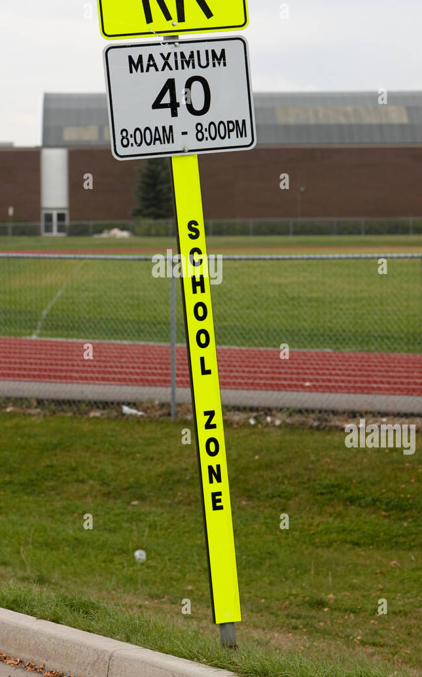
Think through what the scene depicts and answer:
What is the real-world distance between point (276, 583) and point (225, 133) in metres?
3.88

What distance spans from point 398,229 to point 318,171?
9573mm

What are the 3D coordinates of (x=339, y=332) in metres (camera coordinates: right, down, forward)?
(2.25, -0.10, 16.57)

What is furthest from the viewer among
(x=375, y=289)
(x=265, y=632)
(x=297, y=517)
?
(x=375, y=289)

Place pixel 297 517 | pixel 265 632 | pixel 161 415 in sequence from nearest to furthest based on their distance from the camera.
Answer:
1. pixel 265 632
2. pixel 297 517
3. pixel 161 415

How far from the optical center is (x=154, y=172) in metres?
61.7

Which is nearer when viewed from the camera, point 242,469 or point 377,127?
point 242,469

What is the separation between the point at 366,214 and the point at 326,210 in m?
2.95

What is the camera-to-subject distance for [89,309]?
19296mm

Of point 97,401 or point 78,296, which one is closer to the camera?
point 97,401

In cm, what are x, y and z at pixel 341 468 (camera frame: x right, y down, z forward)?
(129, 128, 944)

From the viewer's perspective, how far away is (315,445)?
10.1 metres

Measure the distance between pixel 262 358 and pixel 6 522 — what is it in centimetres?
645

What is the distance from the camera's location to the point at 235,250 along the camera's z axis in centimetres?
4385

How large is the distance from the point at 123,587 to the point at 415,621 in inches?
83.7

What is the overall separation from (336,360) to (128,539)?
666cm

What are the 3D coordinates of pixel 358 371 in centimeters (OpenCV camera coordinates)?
(205, 46, 1322)

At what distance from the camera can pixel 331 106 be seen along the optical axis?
69.7 m

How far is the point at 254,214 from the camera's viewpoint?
63918 millimetres

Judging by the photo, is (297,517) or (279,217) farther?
(279,217)

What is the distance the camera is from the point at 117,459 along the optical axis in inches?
396

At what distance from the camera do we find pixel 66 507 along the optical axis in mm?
8991

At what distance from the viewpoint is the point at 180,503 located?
9.07m
